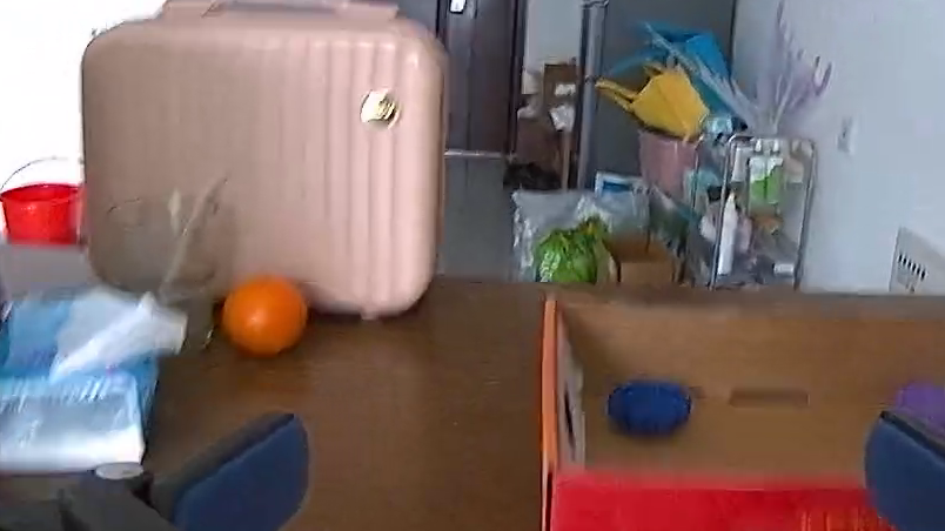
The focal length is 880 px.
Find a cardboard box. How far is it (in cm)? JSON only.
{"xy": [604, 491], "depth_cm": 37.3}
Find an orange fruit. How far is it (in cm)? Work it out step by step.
Position in the image: (265, 316)
Opposite edges: (265, 277), (265, 356)
Size in pixels = 356 − 277 = 79 px
True size ≈ 5.7 cm
Distance = focal length × true size / size in pixels = 880 × 5.7 / 79 = 63.5 cm
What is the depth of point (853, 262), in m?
2.036
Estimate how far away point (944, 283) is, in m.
1.561
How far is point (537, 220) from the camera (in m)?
3.020
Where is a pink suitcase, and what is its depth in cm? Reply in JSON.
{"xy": [310, 103], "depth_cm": 63.9}
